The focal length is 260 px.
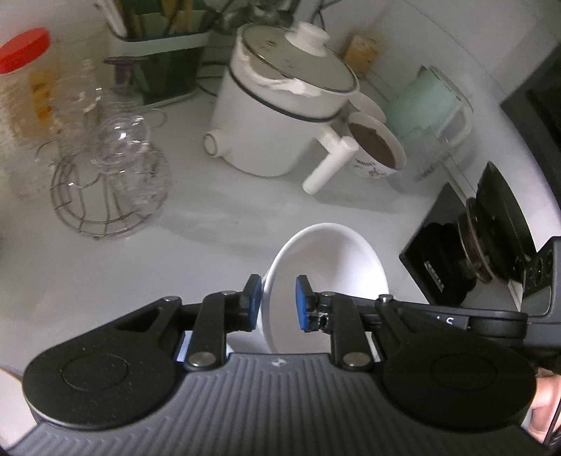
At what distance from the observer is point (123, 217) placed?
281mm

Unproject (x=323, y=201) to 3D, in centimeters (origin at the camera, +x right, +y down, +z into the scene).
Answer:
(7.4, -3.1, 43.2)

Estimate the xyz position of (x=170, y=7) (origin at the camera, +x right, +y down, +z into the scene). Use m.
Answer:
(-0.148, -0.293, 0.248)

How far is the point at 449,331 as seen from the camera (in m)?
0.064

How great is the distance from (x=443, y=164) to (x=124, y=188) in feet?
2.960

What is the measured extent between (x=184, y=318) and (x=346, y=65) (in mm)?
382

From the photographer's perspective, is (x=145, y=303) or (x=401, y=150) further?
(x=401, y=150)

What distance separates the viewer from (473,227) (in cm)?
46.3

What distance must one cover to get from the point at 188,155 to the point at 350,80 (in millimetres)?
253

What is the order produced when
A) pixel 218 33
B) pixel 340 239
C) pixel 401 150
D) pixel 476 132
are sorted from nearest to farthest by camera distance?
pixel 340 239 → pixel 218 33 → pixel 401 150 → pixel 476 132

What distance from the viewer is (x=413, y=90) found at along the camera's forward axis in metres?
0.518

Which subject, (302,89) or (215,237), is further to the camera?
(215,237)

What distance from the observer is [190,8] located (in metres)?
0.239

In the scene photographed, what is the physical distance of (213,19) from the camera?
1.053 ft

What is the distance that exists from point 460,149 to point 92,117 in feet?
3.088

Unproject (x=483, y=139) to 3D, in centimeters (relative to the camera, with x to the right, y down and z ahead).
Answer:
(65.1, -25.8, 61.5)

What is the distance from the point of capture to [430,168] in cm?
48.7

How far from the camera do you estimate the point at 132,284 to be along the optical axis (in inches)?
10.05

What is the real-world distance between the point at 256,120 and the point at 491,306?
760 mm

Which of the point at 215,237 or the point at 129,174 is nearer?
the point at 129,174

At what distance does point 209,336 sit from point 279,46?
0.306 metres

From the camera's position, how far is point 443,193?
64.8 centimetres

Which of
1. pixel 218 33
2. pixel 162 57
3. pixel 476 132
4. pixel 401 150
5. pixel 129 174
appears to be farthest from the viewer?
pixel 476 132
